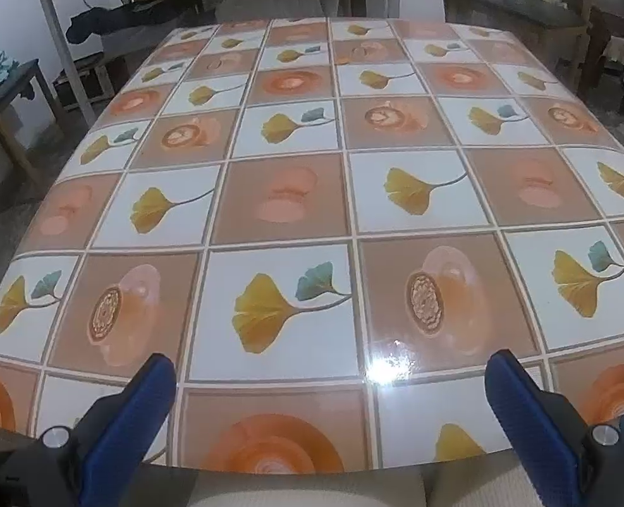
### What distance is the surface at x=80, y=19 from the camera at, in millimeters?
992 millimeters.

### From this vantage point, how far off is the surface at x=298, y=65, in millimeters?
446 millimeters.

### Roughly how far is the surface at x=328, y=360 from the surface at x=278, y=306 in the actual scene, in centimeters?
4.5 centimeters.

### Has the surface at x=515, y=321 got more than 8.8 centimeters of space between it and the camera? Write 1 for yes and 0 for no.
1

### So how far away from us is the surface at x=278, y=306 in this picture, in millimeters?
221 millimeters.

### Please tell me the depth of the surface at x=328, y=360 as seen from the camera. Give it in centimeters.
19.6 centimeters.

